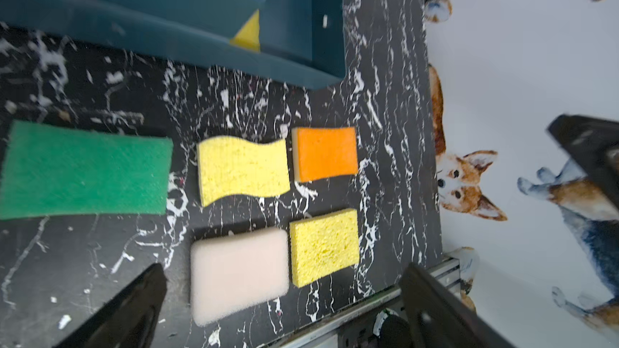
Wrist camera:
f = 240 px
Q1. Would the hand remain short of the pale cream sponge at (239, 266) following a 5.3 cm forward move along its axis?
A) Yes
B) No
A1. A) Yes

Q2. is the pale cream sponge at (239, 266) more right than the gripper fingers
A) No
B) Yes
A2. A) No

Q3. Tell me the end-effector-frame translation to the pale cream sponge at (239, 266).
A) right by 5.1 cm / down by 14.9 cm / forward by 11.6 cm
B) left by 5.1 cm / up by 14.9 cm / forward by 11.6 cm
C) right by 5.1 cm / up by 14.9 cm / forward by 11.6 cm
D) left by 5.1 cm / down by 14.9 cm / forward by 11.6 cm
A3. D) left by 5.1 cm / down by 14.9 cm / forward by 11.6 cm

